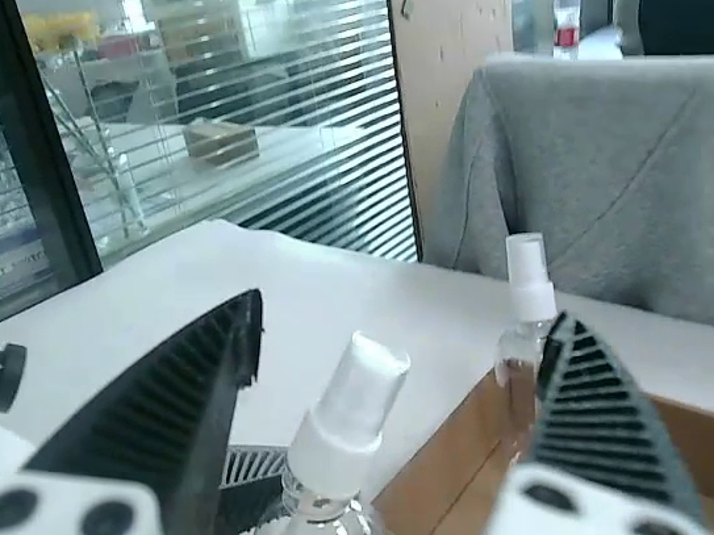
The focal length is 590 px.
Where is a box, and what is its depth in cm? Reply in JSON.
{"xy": [442, 494], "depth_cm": 33.2}
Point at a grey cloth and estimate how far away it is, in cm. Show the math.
Position in the image: (592, 154)
Endpoints: (572, 292), (574, 62)
Size in pixels = √((574 - 572)² + (292 - 62)²) = 230 px
Physical size ≈ 19.5 cm
Depth = focal length · physical size / size in pixels = 590 · 19.5 / 230 = 50.0 cm
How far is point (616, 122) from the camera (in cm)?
44.0
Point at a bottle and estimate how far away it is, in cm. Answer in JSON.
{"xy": [527, 308], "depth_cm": 32.0}
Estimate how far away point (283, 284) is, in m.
0.621
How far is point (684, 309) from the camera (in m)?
0.456
